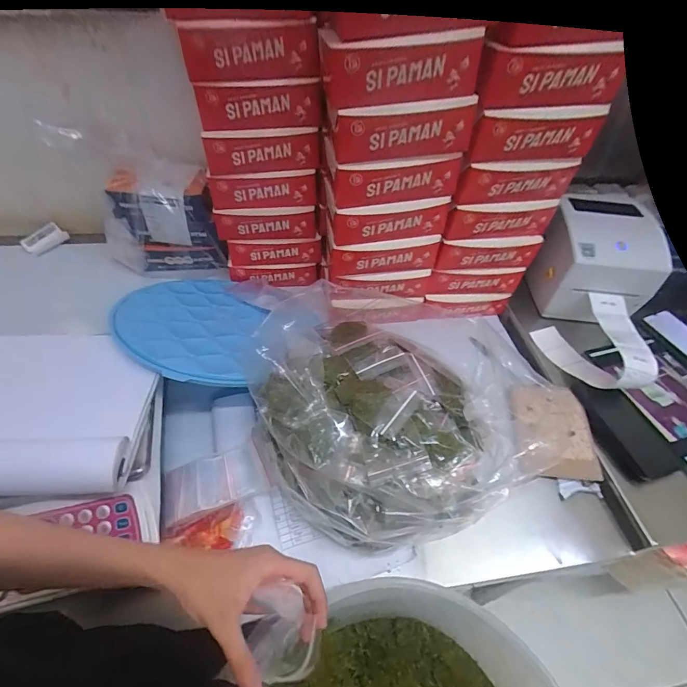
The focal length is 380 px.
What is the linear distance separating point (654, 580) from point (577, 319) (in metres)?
0.726

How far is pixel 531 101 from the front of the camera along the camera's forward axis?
49.0 centimetres

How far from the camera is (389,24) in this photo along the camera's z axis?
0.417m

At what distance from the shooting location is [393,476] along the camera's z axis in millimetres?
409

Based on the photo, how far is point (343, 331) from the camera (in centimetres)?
55.0

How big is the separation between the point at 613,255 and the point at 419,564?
0.607 m

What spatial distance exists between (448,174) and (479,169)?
44mm

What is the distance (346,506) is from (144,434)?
0.260m

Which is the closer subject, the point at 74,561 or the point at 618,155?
the point at 74,561

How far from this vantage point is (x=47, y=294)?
0.932 m

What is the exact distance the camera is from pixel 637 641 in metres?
1.141

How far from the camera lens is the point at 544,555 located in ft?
1.632

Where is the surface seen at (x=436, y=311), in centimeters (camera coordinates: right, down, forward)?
(18.5, -6.4, 75.2)

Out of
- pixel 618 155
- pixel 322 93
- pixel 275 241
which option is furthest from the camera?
pixel 618 155

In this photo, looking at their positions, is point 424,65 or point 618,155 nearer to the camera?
point 424,65

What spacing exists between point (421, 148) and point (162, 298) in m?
0.475

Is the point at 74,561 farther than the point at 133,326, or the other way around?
the point at 133,326

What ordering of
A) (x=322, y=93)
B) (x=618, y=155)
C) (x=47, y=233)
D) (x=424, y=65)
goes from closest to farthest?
1. (x=424, y=65)
2. (x=322, y=93)
3. (x=47, y=233)
4. (x=618, y=155)

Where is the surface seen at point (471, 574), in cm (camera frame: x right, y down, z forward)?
(16.0, 28.9, 47.5)

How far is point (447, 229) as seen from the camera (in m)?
0.622

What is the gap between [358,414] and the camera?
45.7 centimetres

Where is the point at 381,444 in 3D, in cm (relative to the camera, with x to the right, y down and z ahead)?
(4.3, 11.4, 43.0)
